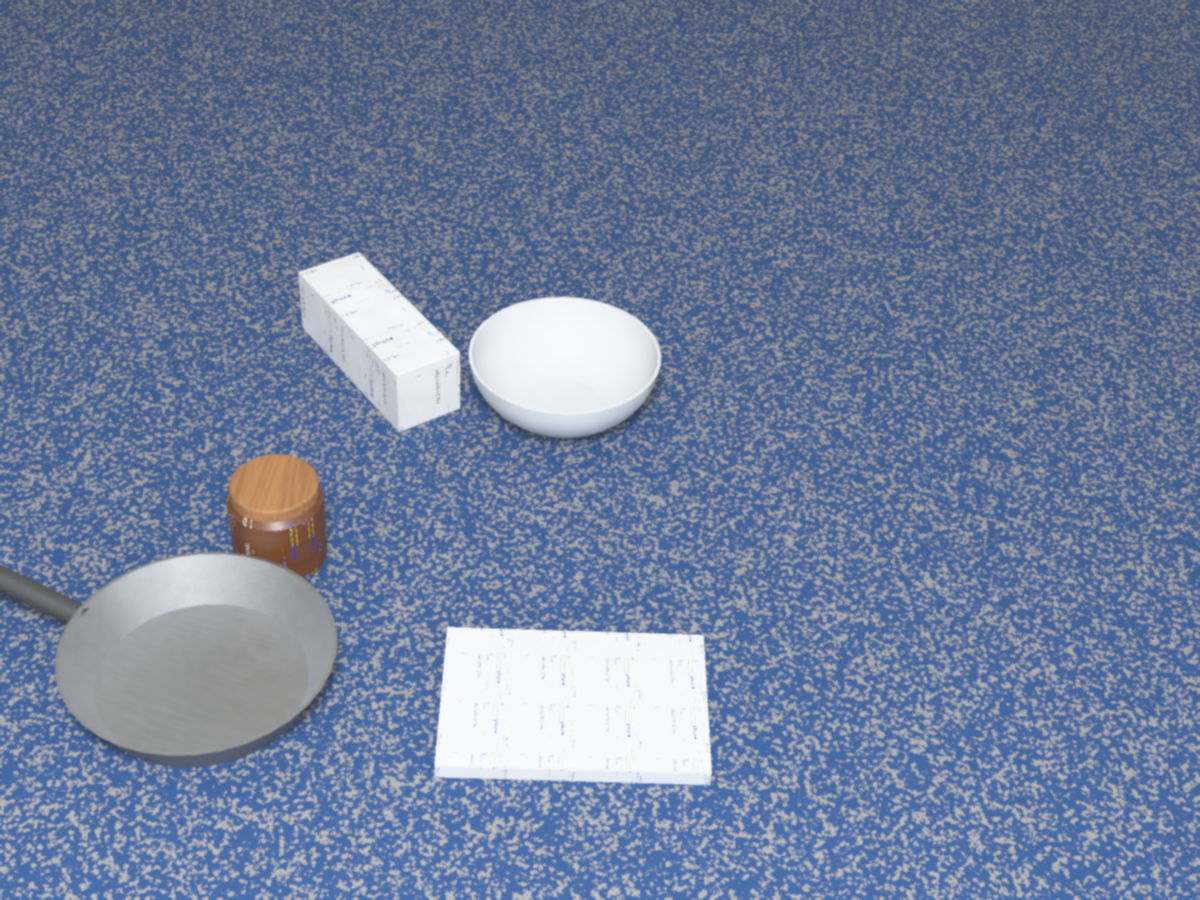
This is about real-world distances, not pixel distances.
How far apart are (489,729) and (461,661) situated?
0.083 m

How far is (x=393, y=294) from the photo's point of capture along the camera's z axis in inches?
74.51

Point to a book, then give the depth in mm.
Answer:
(574, 707), 1542 mm

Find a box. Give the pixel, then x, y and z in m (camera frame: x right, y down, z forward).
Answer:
(380, 341), at (-0.227, -0.112, 1.829)

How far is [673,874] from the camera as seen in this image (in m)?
1.432

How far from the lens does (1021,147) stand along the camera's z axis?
233.3 centimetres

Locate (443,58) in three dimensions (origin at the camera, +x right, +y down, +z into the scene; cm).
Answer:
(-21.6, -54.2, 244.9)

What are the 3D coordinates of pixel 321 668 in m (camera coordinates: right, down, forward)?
(-0.244, 0.191, 1.548)

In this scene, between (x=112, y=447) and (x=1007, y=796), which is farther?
(x=112, y=447)

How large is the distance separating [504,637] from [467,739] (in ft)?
0.404

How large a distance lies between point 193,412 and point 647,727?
0.629 m

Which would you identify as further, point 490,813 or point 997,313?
point 997,313

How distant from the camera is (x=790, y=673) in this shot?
5.263 feet

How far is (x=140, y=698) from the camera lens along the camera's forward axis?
1.544m

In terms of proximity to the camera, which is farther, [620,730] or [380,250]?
[380,250]

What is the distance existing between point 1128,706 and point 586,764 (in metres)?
0.497

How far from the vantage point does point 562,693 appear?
1.554 m

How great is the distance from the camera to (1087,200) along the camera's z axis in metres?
2.240

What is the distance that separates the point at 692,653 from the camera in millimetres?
1597
